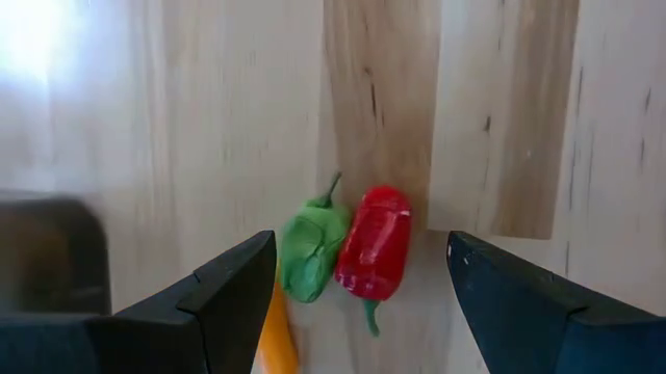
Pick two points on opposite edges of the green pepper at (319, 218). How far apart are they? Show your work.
Physical size ≈ 5.0 cm
Edges: (291, 296), (335, 175)
Size in pixels = √((335 - 291)² + (296 - 175)²) = 129 px
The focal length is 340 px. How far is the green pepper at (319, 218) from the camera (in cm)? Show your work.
Distance from the camera = focal length × physical size / size in pixels = 340 × 5.0 / 129 = 13.2 cm
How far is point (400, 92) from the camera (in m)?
0.13
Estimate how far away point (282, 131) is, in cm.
14.0
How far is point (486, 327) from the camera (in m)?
0.08
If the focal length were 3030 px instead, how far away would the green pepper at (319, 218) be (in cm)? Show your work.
Distance from the camera = focal length × physical size / size in pixels = 3030 × 5.0 / 129 = 117.4 cm
